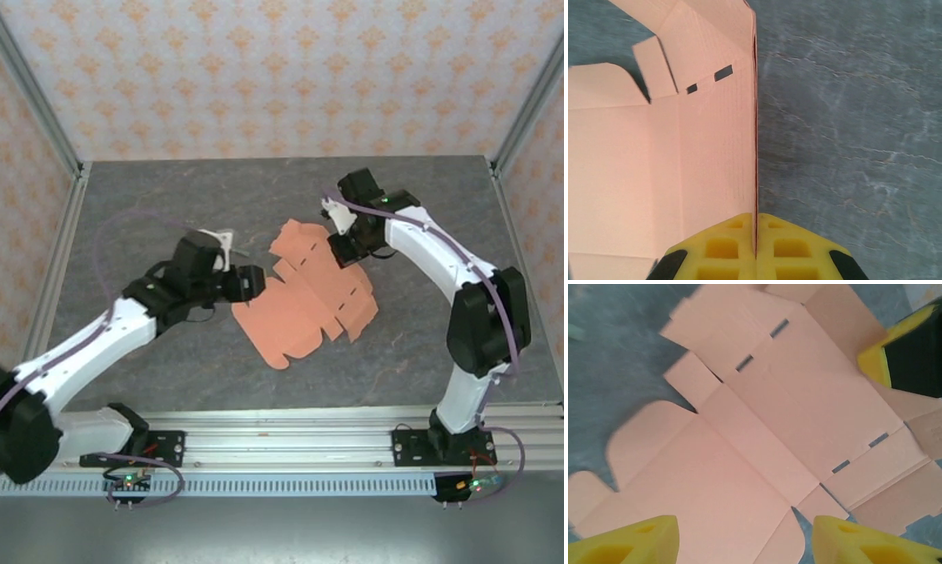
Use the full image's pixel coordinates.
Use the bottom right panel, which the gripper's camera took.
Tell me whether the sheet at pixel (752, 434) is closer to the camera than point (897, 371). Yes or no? No
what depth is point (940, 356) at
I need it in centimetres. 19.2 centimetres from the camera.
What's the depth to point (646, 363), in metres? Roughly 0.259 metres from the viewpoint.
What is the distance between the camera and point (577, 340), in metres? Point (577, 340) sits about 0.229 metres away.
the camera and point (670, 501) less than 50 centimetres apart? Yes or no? Yes
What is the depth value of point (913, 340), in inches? Approximately 7.5 inches.
